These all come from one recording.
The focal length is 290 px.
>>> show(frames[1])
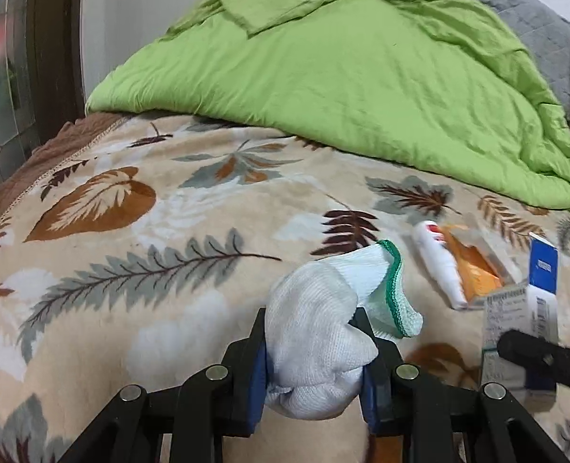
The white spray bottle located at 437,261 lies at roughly 25cm from the camera.
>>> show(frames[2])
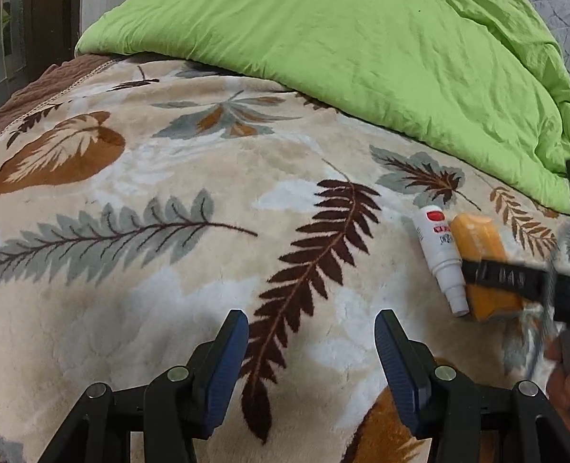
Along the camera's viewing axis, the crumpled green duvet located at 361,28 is 36cm out.
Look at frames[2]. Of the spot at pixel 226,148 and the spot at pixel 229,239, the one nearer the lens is the spot at pixel 229,239.
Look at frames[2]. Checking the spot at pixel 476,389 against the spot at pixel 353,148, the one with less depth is the spot at pixel 476,389.
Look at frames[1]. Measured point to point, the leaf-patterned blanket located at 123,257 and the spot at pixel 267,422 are 19cm apart.
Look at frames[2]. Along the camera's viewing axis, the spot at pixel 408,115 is 37cm out.
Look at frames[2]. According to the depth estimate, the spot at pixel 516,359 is 17cm from the camera.
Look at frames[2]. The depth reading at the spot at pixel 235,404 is 13cm.
